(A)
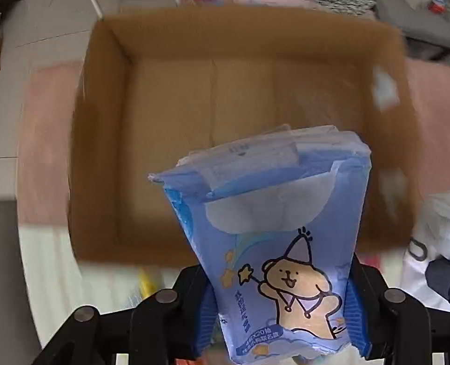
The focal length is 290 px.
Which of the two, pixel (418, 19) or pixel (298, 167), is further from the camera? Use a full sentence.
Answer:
Given pixel (418, 19) and pixel (298, 167), the farther one from the lens is pixel (418, 19).
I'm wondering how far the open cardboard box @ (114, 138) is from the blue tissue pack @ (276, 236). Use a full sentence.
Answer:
The 3D distance between the blue tissue pack @ (276, 236) and the open cardboard box @ (114, 138) comes to 29 cm.
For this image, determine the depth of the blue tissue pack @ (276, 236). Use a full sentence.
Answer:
The blue tissue pack @ (276, 236) lies at roughly 9 cm from the camera.
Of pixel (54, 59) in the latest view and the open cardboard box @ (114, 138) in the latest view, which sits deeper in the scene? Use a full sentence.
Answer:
Depth comparison of pixel (54, 59) in the latest view and the open cardboard box @ (114, 138) in the latest view: the farther is pixel (54, 59) in the latest view.
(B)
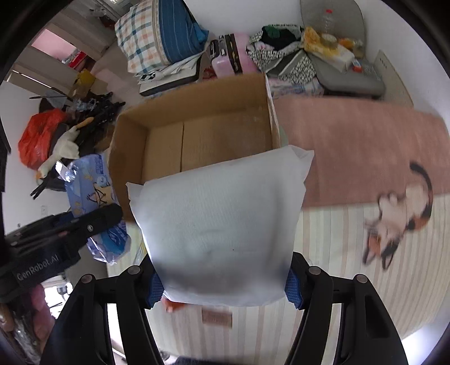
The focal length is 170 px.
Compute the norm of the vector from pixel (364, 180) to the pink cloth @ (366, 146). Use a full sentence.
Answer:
Between pixel (364, 180) and the pink cloth @ (366, 146), the distance is 7 cm.
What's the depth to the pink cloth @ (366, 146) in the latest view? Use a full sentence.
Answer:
Judging by eye, the pink cloth @ (366, 146) in the latest view is 26 cm from the camera.
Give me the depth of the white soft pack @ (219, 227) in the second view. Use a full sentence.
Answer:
The depth of the white soft pack @ (219, 227) in the second view is 8 cm.
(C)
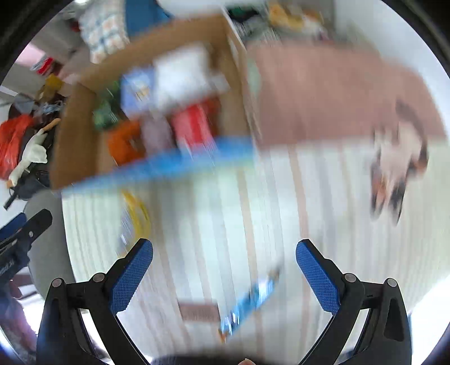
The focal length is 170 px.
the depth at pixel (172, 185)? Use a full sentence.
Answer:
Pixel (172, 185) appears at a camera distance of 25 cm.
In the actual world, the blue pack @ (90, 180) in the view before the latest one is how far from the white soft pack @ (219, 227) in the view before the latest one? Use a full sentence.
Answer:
The actual distance between the blue pack @ (90, 180) in the view before the latest one and the white soft pack @ (219, 227) in the view before the latest one is close to 12 cm.
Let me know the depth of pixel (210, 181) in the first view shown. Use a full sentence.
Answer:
Pixel (210, 181) in the first view shown sits 9 cm from the camera.
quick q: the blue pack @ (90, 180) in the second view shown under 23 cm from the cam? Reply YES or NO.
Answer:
YES
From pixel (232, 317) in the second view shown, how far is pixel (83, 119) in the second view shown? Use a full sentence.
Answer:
The 3D distance between pixel (232, 317) in the second view shown and pixel (83, 119) in the second view shown comes to 208 cm.
